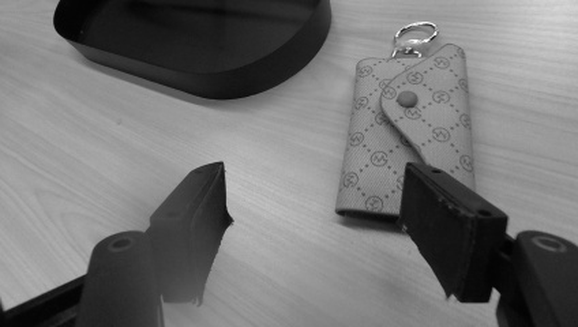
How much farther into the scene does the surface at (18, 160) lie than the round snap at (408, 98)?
The gap is 97 mm.
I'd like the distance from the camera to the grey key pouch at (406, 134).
Depth: 148 mm.
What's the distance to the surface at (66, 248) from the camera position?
About 201 mm.
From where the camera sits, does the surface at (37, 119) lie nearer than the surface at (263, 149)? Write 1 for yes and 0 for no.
0
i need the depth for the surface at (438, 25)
The depth is 212 mm.
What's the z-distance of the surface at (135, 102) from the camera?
Close to 252 mm.
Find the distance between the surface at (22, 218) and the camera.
Approximately 223 mm.
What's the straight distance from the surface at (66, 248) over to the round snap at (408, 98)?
Somewhere around 239 mm.
